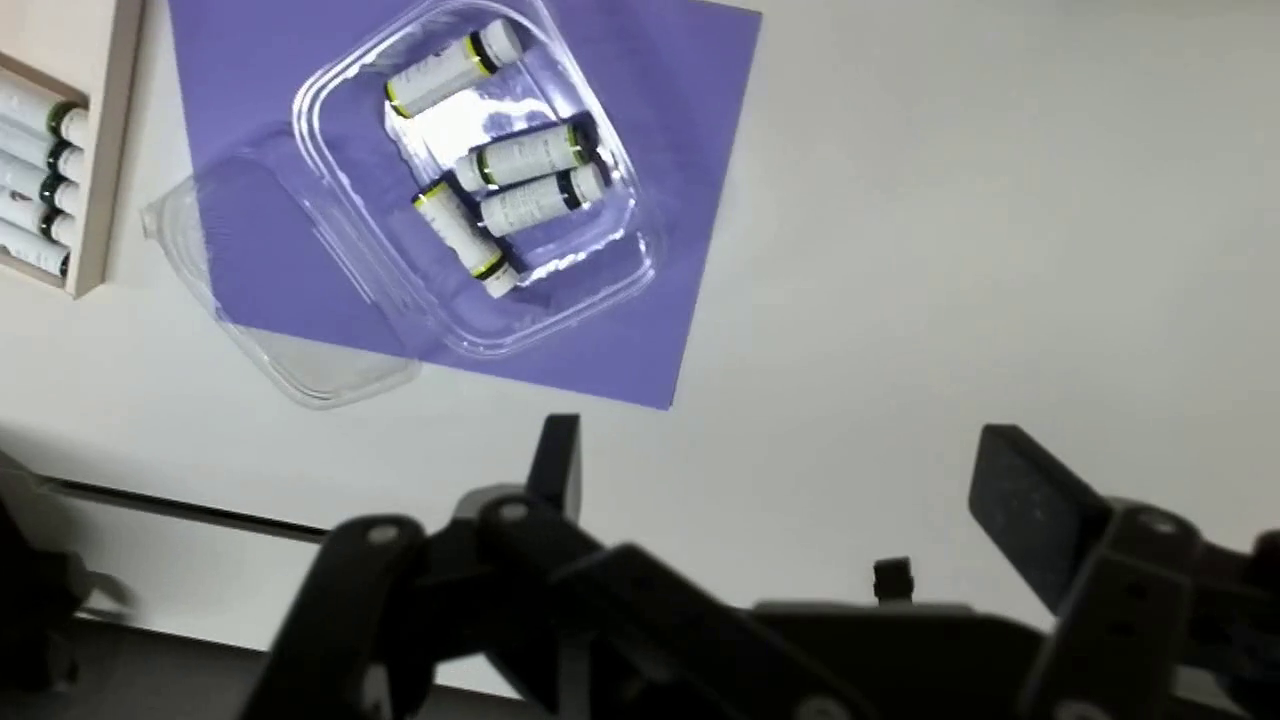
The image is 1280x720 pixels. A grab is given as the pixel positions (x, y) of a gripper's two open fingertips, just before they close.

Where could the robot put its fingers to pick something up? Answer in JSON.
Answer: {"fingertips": [[472, 125], [557, 230]]}

